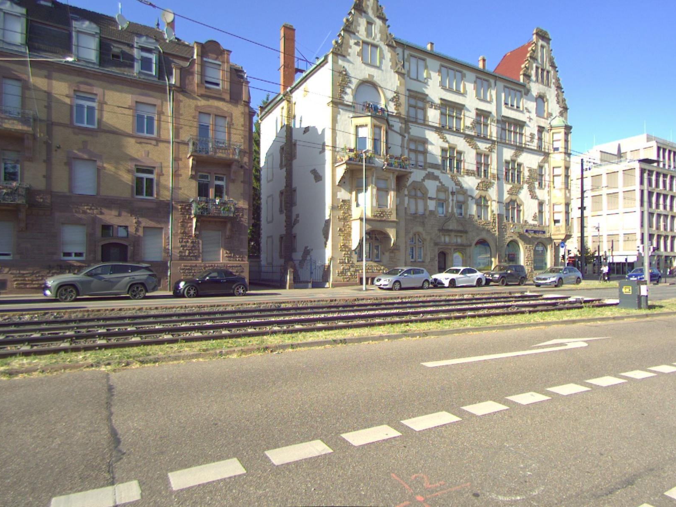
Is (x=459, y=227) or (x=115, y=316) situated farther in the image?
(x=459, y=227)

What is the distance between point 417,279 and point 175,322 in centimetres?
2024

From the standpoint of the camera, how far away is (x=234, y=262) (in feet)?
84.8

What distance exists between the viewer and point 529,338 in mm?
7730

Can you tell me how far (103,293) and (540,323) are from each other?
18.8 m

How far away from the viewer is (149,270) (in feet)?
63.8

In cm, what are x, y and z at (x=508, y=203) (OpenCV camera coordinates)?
(1622, -454, 3967)

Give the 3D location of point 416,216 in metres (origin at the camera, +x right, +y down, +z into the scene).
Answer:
(6.33, -2.84, 33.61)

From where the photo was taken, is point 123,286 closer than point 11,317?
No

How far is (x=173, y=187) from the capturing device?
24171mm

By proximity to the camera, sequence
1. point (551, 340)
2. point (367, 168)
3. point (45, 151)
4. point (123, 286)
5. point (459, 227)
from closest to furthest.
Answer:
point (551, 340)
point (123, 286)
point (45, 151)
point (367, 168)
point (459, 227)

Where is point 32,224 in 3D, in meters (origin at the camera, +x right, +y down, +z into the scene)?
(-15.36, -1.40, 20.97)

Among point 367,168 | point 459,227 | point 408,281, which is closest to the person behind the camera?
point 408,281

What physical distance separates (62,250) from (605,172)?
8644 centimetres

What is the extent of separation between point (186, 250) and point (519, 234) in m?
30.8

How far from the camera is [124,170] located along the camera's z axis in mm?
23106

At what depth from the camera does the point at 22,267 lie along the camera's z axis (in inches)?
813

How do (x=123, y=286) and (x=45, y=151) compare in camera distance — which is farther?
(x=45, y=151)

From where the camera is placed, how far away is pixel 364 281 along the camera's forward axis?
3024cm

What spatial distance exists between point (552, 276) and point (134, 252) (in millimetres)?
27457

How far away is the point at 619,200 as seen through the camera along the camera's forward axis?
76039 millimetres

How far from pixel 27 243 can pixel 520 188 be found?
3906 centimetres

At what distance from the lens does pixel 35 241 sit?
69.0ft
